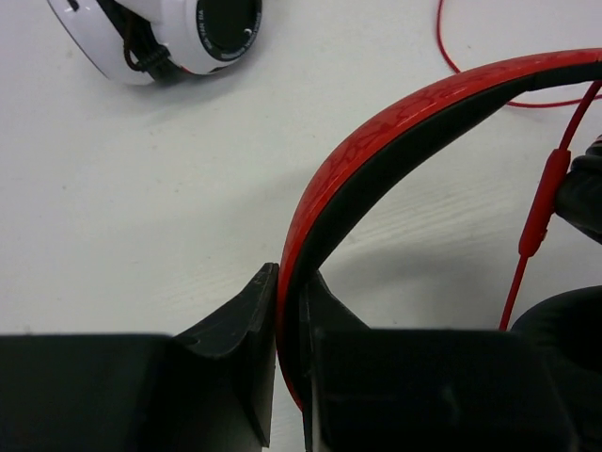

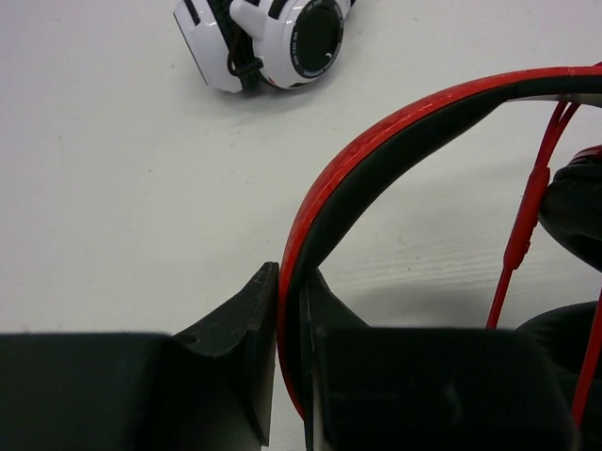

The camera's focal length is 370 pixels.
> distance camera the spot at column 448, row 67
About 34.6 cm
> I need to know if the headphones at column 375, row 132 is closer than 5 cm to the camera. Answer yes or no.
No
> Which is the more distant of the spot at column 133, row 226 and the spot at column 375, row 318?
The spot at column 133, row 226
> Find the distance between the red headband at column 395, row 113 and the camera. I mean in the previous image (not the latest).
About 9.9 cm
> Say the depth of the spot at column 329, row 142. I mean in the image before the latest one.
About 29.0 cm
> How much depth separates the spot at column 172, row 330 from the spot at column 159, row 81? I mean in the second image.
About 10.1 cm
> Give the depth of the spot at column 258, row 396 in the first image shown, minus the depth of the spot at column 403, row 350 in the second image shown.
4.7 cm
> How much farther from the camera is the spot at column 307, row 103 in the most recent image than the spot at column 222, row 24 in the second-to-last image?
9.8 cm
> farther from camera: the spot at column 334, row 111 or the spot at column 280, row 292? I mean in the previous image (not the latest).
The spot at column 334, row 111
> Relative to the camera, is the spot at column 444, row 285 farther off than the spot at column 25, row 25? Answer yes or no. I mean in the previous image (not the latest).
No
